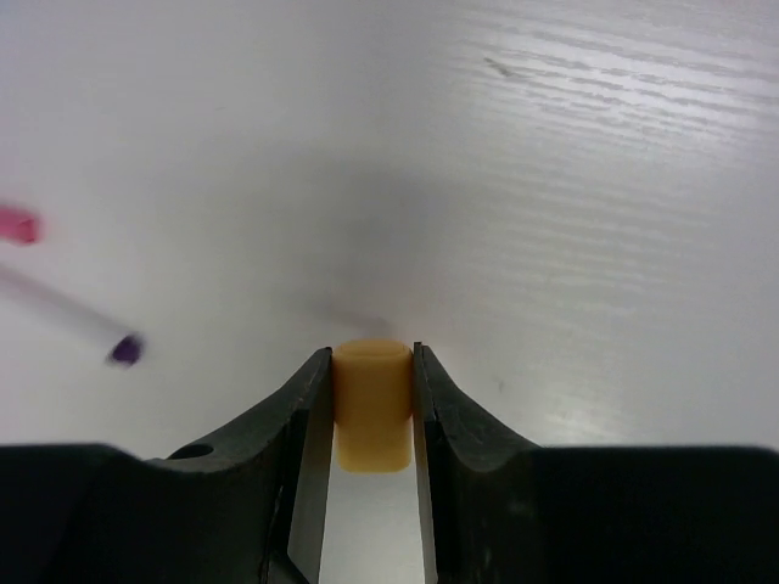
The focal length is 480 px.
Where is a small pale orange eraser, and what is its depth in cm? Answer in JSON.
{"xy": [371, 403], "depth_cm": 13.5}
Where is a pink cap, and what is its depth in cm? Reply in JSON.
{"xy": [15, 224], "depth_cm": 18.4}
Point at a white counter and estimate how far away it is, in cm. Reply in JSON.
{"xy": [584, 183], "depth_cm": 15.9}
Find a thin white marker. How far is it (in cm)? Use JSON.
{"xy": [73, 321], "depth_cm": 19.8}
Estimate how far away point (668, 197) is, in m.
0.156
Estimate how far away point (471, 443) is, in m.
0.077
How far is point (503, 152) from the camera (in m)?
0.160
